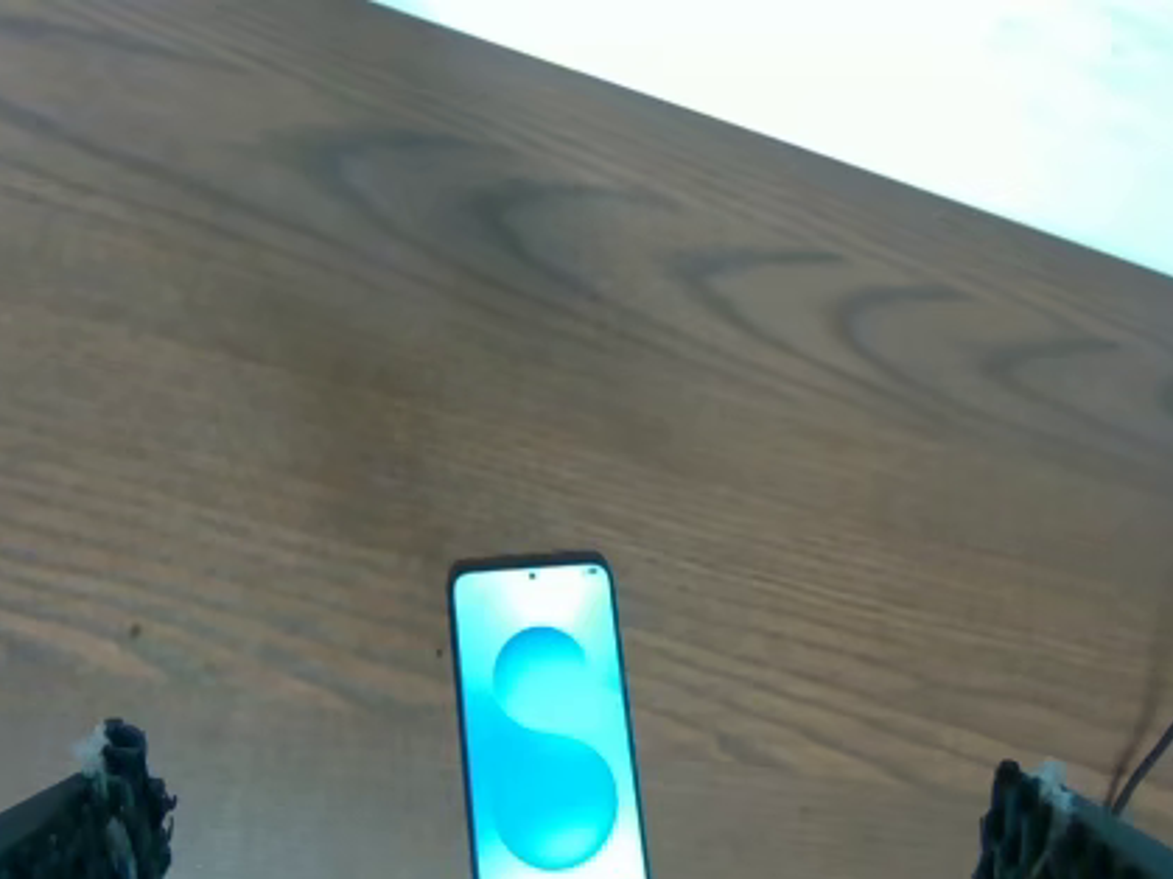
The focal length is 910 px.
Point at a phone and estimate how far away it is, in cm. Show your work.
Position in the image: (558, 841)
Opposite edges: (462, 757), (632, 743)
Span in pixels = sqrt((632 - 462)^2 + (757 - 743)^2) = 171 px
Physical span: about 7.5 cm
Depth = focal length * physical span / span in pixels = 910 * 7.5 / 171 = 39.9 cm
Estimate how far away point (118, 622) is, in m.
0.361
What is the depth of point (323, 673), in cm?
37.9
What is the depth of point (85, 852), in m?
0.086
